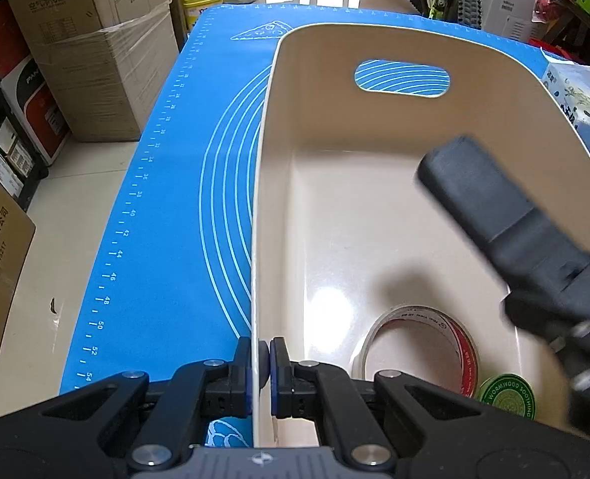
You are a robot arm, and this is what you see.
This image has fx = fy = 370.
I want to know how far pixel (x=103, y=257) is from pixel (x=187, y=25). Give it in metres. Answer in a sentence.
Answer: Measured in 3D, the distance from pixel (x=103, y=257) to pixel (x=187, y=25) is 1.191 m.
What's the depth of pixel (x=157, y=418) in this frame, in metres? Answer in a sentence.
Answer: In camera coordinates, pixel (x=157, y=418) has a depth of 0.065 m.
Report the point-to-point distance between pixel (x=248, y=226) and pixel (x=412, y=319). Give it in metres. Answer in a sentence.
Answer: A string stretched from pixel (x=248, y=226) to pixel (x=412, y=319) would measure 0.136 m.
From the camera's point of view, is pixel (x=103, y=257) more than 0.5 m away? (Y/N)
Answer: N
